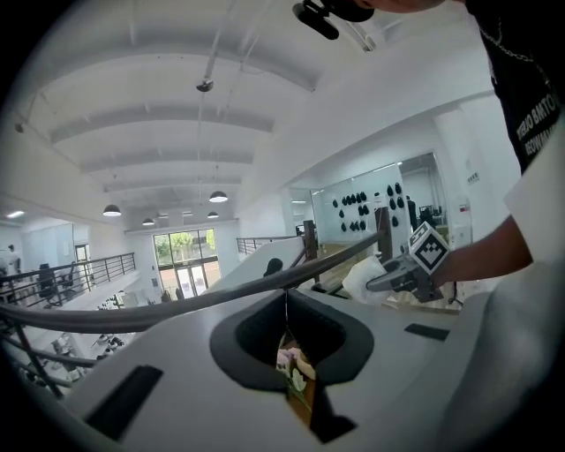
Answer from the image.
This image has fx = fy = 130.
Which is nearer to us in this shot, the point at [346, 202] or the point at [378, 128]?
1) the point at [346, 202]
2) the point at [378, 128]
2) the point at [378, 128]

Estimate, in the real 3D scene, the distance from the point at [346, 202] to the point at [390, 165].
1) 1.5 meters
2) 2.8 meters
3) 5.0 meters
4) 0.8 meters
1) 1.5 meters

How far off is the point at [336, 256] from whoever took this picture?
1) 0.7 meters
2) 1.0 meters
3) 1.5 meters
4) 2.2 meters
1) 0.7 meters

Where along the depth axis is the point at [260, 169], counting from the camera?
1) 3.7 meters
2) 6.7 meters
1) 3.7 meters

